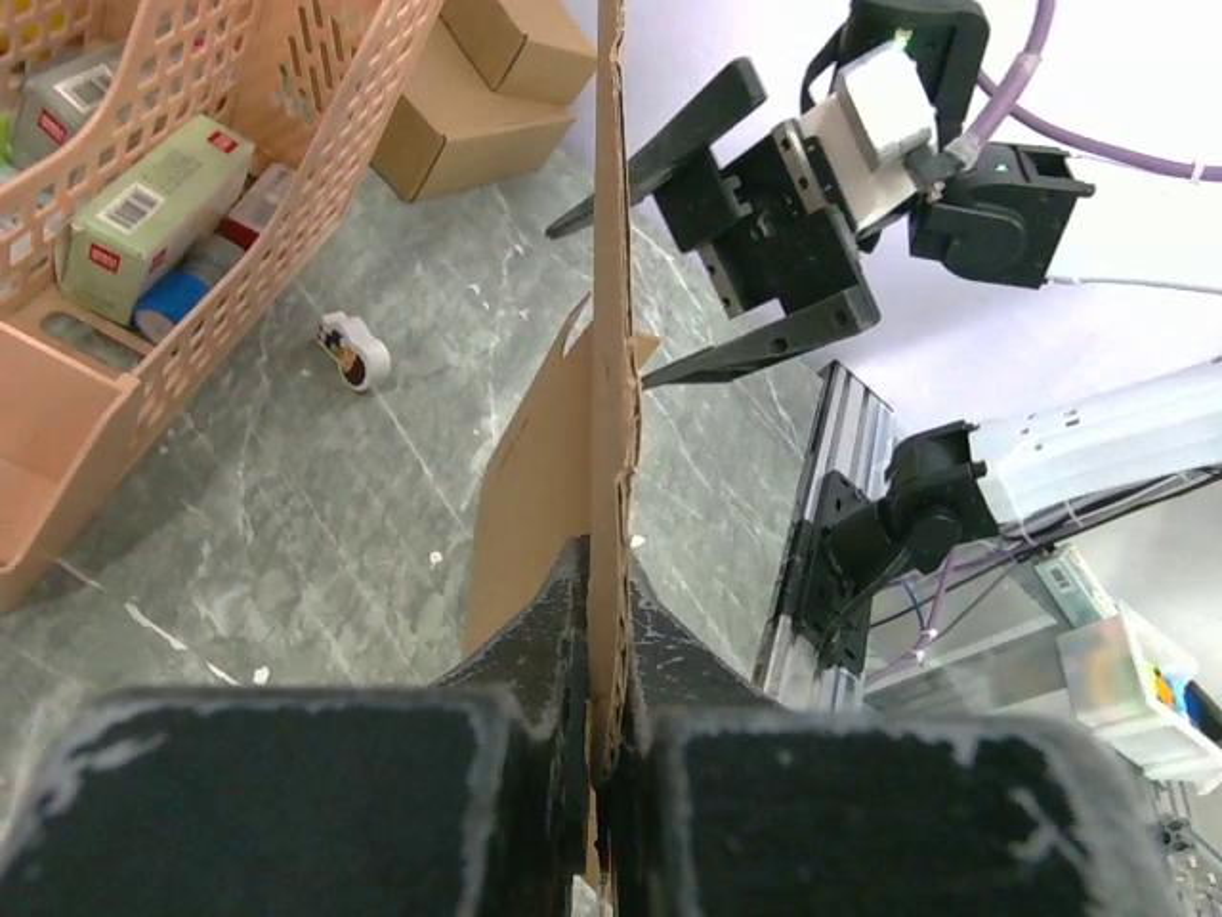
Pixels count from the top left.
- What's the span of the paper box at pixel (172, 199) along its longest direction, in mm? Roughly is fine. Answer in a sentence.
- Based on the photo, the length of the paper box at pixel (172, 199) is estimated at 122 mm.
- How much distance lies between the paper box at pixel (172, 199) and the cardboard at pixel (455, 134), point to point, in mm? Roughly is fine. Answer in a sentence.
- The vector from the paper box at pixel (172, 199) to the cardboard at pixel (455, 134) has a length of 226 mm.
